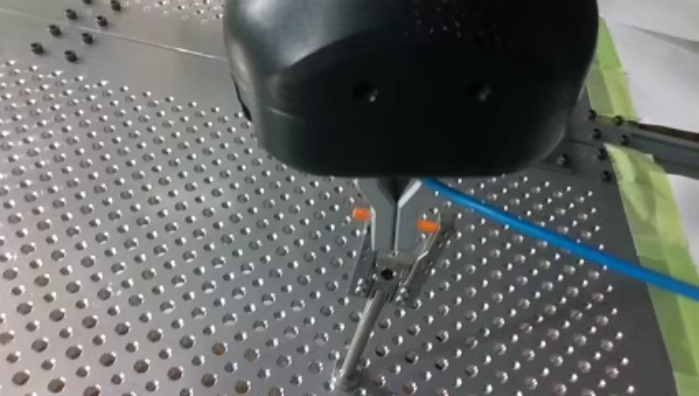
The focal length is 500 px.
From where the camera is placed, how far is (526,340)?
13.70 inches

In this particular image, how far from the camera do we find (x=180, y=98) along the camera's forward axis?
1.450 feet

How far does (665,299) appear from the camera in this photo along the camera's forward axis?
1.283 feet

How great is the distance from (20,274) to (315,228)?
194 mm

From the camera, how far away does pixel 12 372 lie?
0.926 ft

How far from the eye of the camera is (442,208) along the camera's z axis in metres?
0.411

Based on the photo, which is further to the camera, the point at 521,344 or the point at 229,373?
the point at 521,344

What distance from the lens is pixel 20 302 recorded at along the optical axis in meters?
0.307

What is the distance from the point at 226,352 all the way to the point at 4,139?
246 mm

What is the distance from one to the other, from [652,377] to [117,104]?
18.11 inches

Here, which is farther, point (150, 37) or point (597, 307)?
point (150, 37)

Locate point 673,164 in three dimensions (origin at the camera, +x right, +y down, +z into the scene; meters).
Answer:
(0.317, -0.049, 0.500)

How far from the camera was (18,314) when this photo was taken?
30.3 cm

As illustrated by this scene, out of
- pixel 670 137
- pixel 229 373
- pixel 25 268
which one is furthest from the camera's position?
pixel 670 137

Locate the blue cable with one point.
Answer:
[559,243]

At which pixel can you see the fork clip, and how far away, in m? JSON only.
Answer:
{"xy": [396, 271], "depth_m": 0.218}

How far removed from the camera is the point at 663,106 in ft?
1.838

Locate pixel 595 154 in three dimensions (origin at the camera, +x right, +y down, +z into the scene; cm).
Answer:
(23.2, -5.7, 48.6)

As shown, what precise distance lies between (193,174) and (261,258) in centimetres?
9.3
